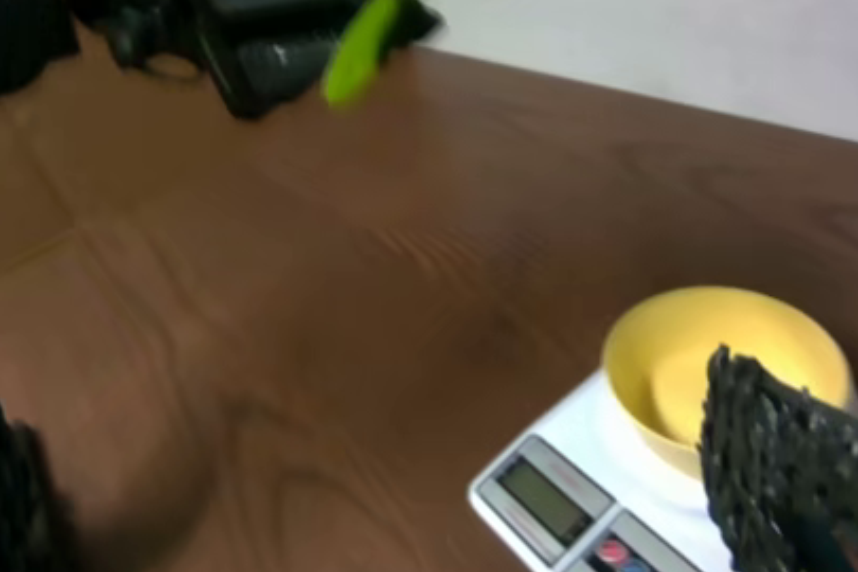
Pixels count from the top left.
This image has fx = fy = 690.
Input: In this picture, how far from the camera is the white scale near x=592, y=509? Tell me briefly.
Output: Somewhere near 40.2 cm.
Input: In this picture, how far from the camera is the pale yellow bowl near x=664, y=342? Tell me briefly.
Output: Somewhere near 43.3 cm.
Input: Should the arm shift up or down, in the image from its camera, to be aimed at the white scale? Tell me briefly.
Output: Should be down.
Input: how far left or right do the fingers have to go to be in line with the pale yellow bowl
Tell me briefly.
Output: Estimate: 20.4 cm to the right.
